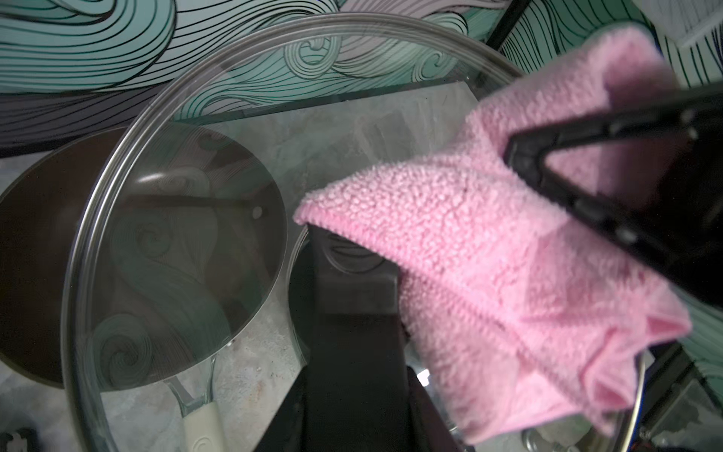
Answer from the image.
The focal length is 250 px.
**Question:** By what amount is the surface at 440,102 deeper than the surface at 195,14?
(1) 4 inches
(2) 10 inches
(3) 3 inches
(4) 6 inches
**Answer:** 2

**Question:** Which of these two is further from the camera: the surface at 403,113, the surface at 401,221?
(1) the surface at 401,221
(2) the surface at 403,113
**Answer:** 2

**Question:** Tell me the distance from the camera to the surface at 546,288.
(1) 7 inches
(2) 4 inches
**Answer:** 2

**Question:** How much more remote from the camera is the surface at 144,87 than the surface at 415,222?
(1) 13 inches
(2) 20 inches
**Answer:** 1

